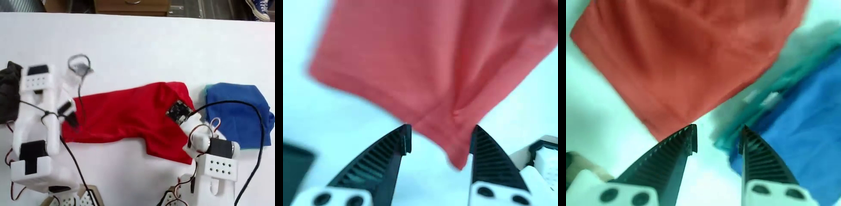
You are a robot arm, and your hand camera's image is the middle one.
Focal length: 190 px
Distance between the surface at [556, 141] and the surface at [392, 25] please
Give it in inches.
Straight line: 8.4 in.
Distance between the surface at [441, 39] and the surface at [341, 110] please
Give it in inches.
Straight line: 4.0 in.
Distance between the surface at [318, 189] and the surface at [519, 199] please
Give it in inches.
Straight line: 3.0 in.
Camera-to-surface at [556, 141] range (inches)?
I'd estimate 8.5 in.
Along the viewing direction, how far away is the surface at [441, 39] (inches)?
Roughly 5.7 in.
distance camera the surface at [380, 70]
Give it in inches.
About 6.1 in.
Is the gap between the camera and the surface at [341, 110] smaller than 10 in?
Yes.
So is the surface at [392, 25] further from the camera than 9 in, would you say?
No.
